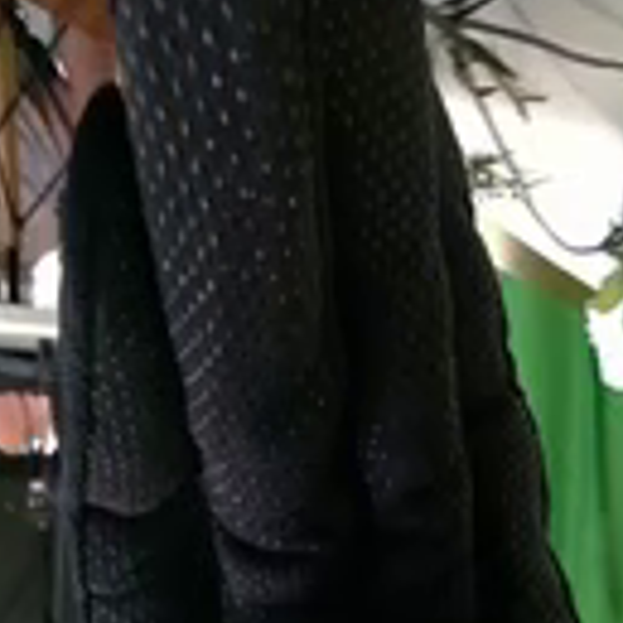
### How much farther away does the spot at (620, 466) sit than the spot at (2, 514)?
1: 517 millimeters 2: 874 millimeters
1

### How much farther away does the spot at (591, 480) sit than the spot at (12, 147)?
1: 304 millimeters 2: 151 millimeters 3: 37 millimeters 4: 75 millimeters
1

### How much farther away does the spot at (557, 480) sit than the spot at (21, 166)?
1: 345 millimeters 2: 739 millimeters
1

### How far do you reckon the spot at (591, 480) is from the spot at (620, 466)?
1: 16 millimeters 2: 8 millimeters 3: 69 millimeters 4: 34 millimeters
3

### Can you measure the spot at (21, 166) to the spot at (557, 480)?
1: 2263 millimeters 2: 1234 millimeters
2

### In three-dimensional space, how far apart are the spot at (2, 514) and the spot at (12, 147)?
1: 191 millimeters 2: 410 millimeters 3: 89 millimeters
2

